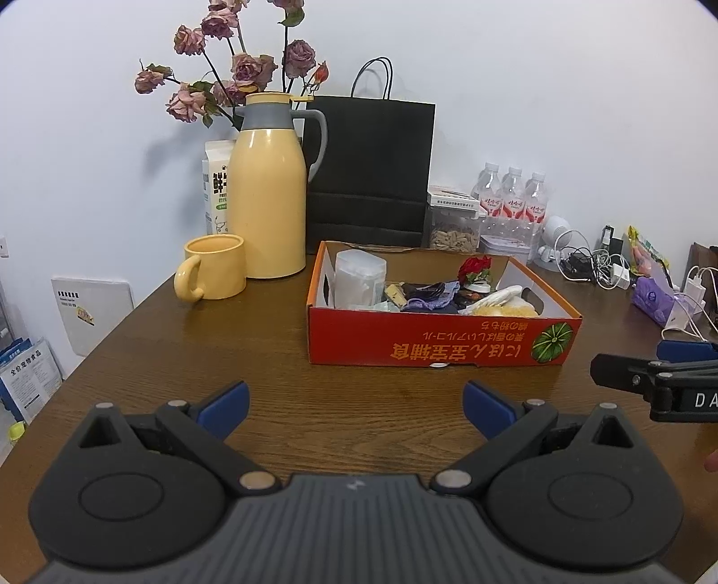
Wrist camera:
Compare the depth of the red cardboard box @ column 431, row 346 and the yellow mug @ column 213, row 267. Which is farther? the yellow mug
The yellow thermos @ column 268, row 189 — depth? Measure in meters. 0.490 m
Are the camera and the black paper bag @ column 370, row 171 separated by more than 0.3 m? yes
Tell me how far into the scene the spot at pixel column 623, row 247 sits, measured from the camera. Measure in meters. 0.728 m
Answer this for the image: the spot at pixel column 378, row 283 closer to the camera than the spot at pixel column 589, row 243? yes
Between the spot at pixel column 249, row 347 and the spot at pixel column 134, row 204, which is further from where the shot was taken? the spot at pixel column 134, row 204
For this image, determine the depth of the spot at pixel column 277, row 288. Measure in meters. 0.525 m
